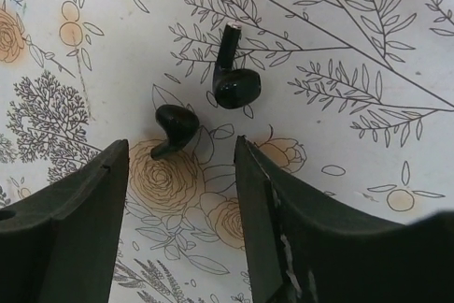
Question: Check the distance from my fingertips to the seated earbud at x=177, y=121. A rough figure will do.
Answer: 1 cm.

